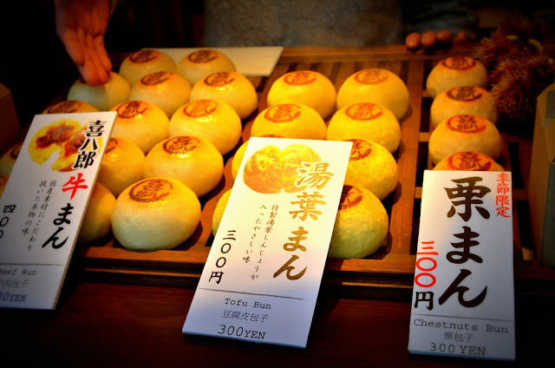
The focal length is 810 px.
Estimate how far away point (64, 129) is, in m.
0.760
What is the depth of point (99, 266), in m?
0.709
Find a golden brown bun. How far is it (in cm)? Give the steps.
Position in the image: (155, 214)
Edges: (112, 226), (199, 203)
Size in the image = √((199 − 112)² + (226 − 203)²) = 90 px
Actual size ≈ 8.0 cm
Distance from the camera = focal length × actual size ÷ size in the image = 810 × 8.0 ÷ 90 = 72.0 cm
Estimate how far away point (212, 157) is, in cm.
80.2
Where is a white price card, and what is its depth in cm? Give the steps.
Position in the image: (271, 242)
Edges: (235, 338), (311, 141)
Size in the image = √((311 − 235)² + (338 − 141)²) = 211 px
Actual size ≈ 17.0 cm
Distance from the camera = focal length × actual size ÷ size in the image = 810 × 17.0 ÷ 211 = 65.3 cm
